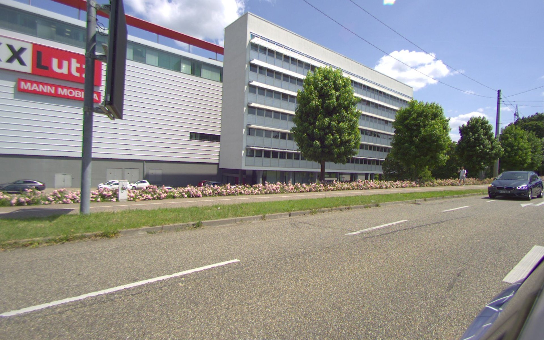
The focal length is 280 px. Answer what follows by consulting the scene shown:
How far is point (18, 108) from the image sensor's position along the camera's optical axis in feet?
135

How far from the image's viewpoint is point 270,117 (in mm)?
49042

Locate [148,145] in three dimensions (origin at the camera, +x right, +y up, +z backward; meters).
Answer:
(-22.39, 3.89, -52.57)

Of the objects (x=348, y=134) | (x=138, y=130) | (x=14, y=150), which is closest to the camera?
(x=348, y=134)

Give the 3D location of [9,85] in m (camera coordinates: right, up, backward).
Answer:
(-37.27, 11.21, -40.45)

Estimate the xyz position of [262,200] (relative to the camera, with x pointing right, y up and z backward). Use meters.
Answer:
(-0.25, -1.35, -11.84)

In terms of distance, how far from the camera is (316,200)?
1134cm

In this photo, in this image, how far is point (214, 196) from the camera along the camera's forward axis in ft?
43.5

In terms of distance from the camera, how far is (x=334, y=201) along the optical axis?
36.8 ft

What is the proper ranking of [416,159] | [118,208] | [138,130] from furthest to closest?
[138,130] → [416,159] → [118,208]

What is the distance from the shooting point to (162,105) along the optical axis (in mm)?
54018

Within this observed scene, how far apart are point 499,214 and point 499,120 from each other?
3499 centimetres

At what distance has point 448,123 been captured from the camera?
2499cm

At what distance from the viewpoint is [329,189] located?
58.6 feet

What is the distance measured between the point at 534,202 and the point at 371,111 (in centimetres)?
5838

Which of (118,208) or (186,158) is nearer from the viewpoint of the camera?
(118,208)

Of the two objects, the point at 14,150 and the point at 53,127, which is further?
the point at 53,127

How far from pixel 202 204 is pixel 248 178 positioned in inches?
2258

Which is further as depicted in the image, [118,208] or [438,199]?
[438,199]

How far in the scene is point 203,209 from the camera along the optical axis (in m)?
8.99

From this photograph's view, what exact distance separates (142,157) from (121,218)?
48927 millimetres

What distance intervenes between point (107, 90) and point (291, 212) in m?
6.04

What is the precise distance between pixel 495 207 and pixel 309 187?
342 inches
